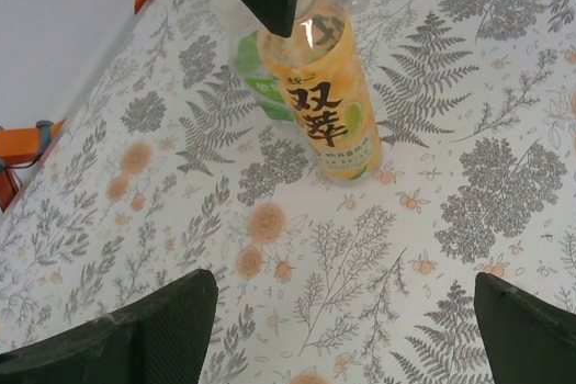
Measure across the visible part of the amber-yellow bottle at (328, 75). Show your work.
Actual size ≈ 5.7 cm
Edge pixels: (285, 99), (359, 59)
Apparent size = √((359 − 285)² + (99 − 59)²) = 84 px
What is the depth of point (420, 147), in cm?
41.4
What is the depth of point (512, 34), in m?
0.422
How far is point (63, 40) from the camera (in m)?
0.543
